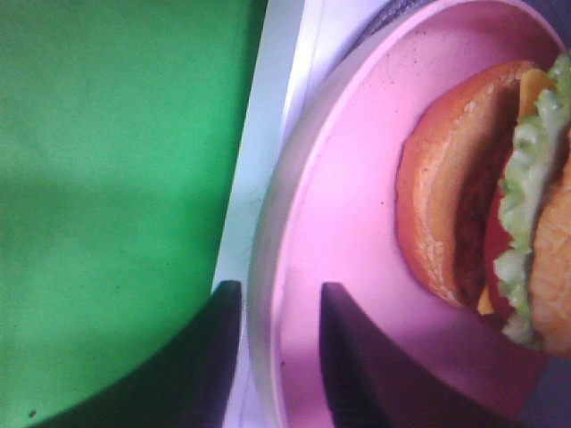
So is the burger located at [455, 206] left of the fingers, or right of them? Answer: I'd say right.
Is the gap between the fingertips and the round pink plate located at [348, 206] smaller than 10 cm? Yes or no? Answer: yes
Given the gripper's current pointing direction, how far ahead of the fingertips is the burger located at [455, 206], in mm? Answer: 68 mm in the pointing direction.
